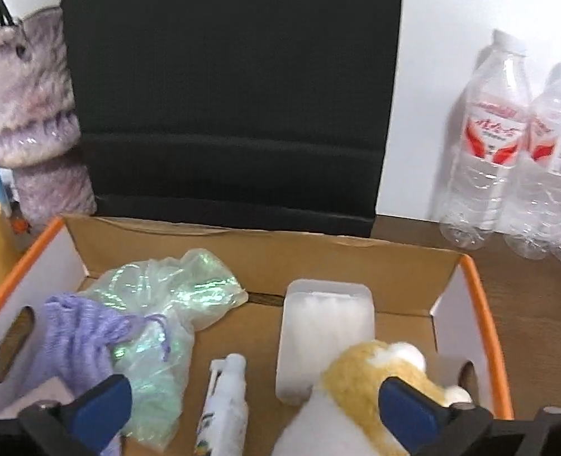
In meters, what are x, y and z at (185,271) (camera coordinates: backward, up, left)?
(-0.289, -0.030, 0.067)

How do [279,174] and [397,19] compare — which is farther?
[279,174]

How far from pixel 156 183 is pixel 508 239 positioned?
37.6cm

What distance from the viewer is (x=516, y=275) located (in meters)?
0.38

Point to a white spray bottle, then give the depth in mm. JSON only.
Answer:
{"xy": [220, 429], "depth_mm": 217}

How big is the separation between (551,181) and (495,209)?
0.239ft

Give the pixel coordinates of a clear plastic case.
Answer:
(324, 326)

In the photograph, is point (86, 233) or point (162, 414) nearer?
point (162, 414)

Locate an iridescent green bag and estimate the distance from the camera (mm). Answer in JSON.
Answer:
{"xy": [167, 303], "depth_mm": 269}

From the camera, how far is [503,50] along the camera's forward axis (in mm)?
303

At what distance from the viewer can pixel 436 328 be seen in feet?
1.01

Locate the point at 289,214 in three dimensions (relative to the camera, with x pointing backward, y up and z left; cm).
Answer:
(-34.0, 1.1, -0.7)

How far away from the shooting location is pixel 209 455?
0.663 feet

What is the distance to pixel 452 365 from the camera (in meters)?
0.26

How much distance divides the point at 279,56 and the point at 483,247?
293mm

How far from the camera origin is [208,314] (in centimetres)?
28.4

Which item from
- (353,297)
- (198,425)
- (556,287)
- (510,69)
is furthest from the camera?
(556,287)

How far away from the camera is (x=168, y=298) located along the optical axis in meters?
0.27

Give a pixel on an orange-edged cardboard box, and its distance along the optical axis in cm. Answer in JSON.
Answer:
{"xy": [488, 320], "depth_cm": 23.3}

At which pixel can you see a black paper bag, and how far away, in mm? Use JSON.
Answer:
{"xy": [229, 46], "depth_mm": 269}

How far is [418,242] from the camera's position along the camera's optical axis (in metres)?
0.42

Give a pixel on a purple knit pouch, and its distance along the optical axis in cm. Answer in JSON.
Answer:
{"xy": [77, 343], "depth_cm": 23.7}

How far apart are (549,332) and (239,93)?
33.5cm
